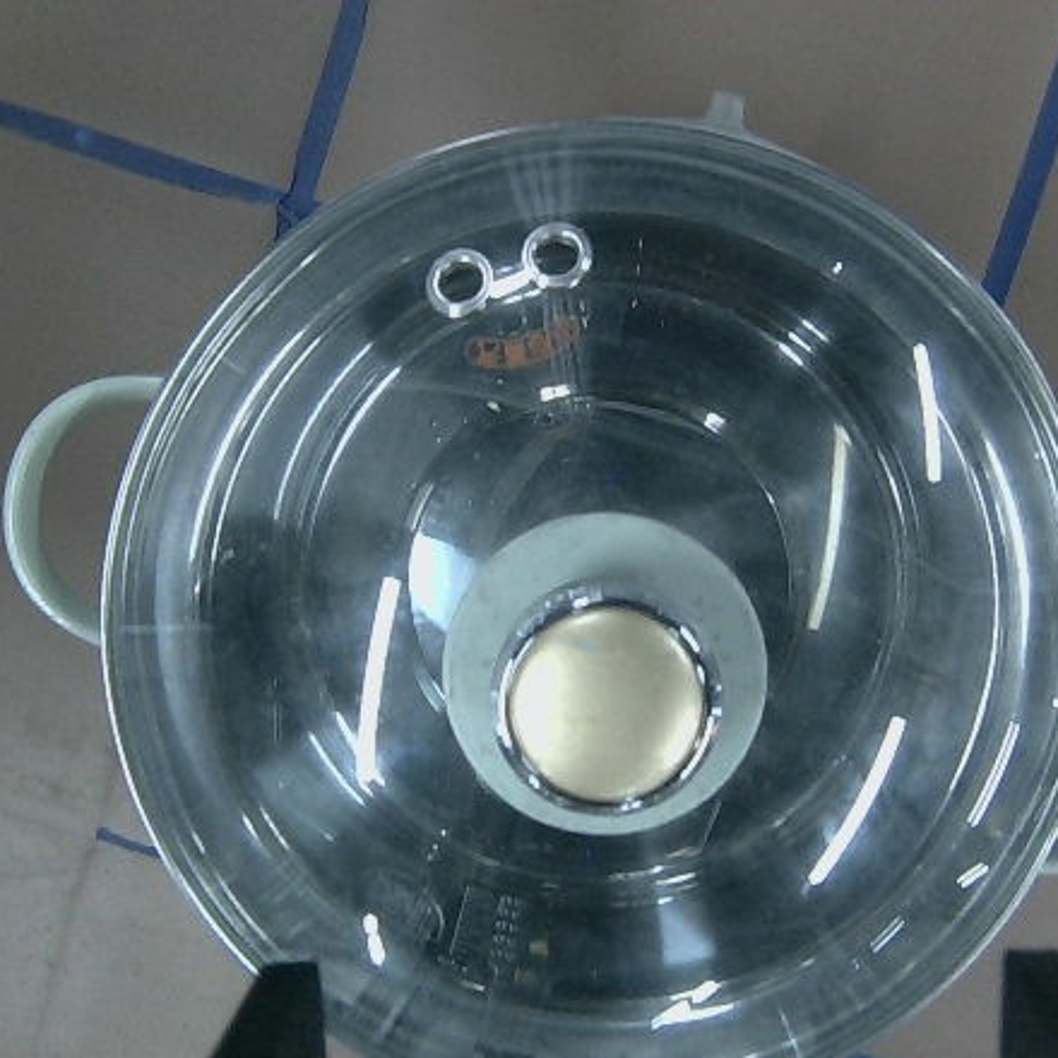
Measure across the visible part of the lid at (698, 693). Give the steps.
Physical size ≈ 23.7 cm
Opposite edges: (223, 308), (991, 930)
Size in pixels = √((991 − 223)² + (930 − 308)²) = 988 px
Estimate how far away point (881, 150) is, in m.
0.388
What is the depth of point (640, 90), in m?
0.387
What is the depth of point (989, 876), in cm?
27.6
